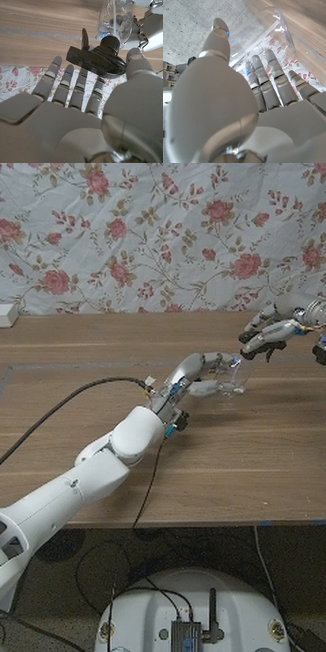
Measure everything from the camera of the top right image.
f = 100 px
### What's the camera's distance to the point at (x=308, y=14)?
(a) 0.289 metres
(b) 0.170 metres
(b)

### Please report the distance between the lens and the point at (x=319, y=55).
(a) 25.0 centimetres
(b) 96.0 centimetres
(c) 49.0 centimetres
(a)

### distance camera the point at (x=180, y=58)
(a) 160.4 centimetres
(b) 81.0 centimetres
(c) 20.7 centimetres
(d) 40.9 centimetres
(b)

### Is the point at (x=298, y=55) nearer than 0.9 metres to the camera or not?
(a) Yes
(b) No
(a)

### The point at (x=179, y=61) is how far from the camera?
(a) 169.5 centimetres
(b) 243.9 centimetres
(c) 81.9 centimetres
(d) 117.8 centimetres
(c)

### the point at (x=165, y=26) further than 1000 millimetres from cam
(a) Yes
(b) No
(b)

